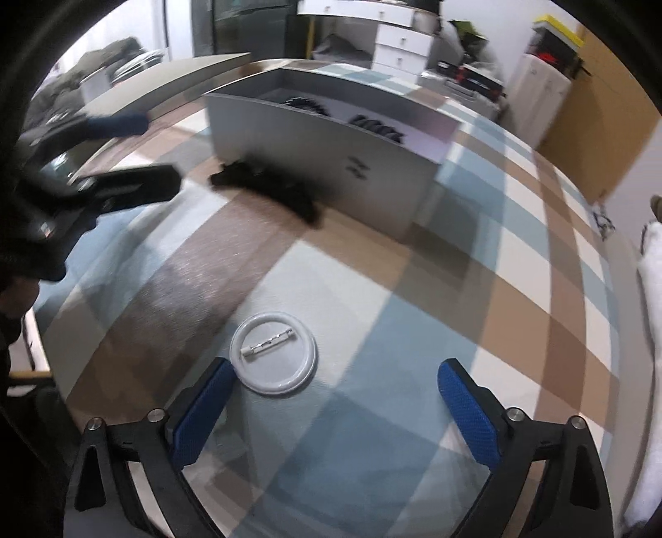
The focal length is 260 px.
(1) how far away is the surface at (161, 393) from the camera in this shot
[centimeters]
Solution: Maybe 10.0 cm.
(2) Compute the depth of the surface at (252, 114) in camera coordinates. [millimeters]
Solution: Maybe 135 mm.
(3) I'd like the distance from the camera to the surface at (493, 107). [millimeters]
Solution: Estimated at 873 mm.
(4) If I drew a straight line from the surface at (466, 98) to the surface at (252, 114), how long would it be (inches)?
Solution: About 53.8 in.
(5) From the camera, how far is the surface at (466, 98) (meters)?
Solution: Roughly 0.918 m from the viewpoint.
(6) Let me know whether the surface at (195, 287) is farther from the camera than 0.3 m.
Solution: No
